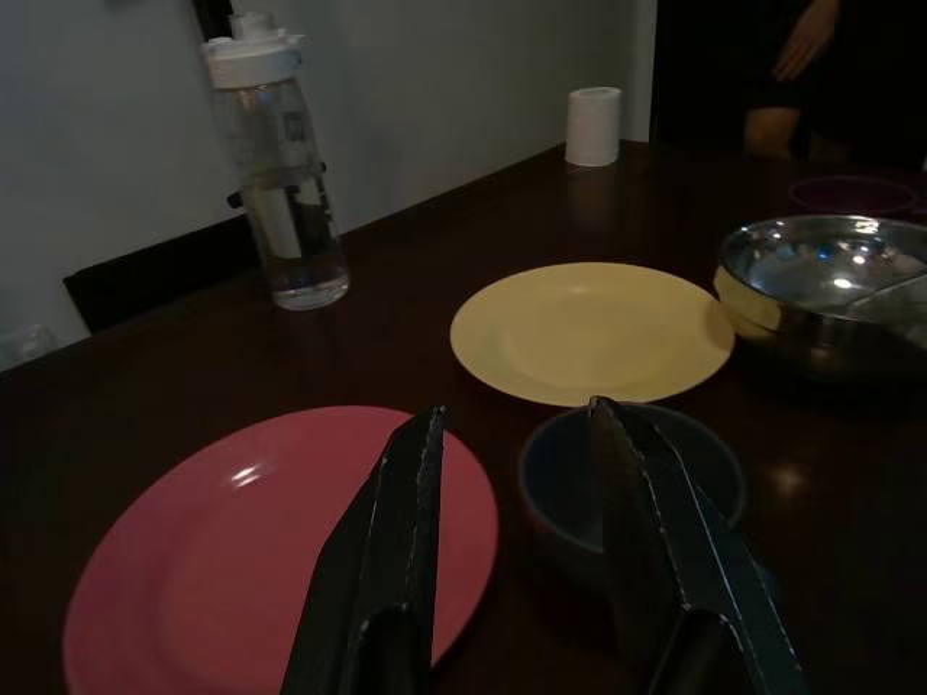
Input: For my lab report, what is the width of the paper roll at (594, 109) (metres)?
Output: 0.071 m
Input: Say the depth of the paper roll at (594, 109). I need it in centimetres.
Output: 78.6 cm
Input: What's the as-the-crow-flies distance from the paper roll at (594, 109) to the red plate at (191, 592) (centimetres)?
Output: 73.2 cm
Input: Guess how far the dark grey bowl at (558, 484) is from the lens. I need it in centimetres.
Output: 28.1 cm
